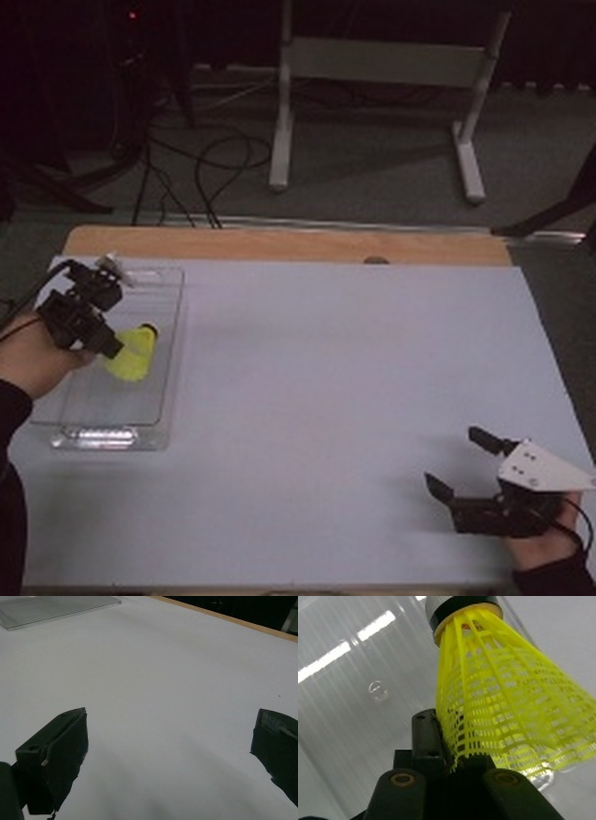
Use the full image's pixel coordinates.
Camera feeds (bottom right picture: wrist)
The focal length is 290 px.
- Find the distance between point (354, 646) and point (592, 807). Measure in centimeters.
- 21.1 cm
- Find the distance between point (502, 819) and point (423, 790). Measure in centimeters.
- 2.0 cm
- Find the distance between point (514, 597) and point (405, 804). Measure in centimeters.
- 19.1 cm
- Let me know whether point (514, 597) is farther from the camera than 12 cm. Answer yes or no.
- Yes
- distance from camera to point (399, 788)? Measure in centimeters.
- 7.0 cm
- So how far away from us is point (354, 646) in this picture? Measure in centimeters.
- 20.6 cm
